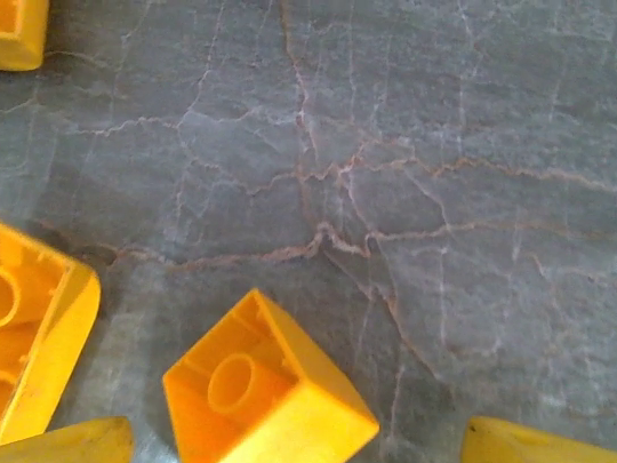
**Cropping away the upper part of the picture bit by bit, which of the orange lego @ (x=10, y=303) or the yellow-orange lego @ (x=266, y=414) is the last to remain?**
the yellow-orange lego

**If this shot were printed on clear film and looked at from the back, would the yellow-orange lego @ (x=266, y=414) appear on the left or right of the orange lego @ (x=10, y=303)?**
left

**Measuring horizontal pixel position from the image's left edge, is the yellow-orange lego @ (x=266, y=414) farther from that edge than the orange lego @ (x=10, y=303)?**
yes

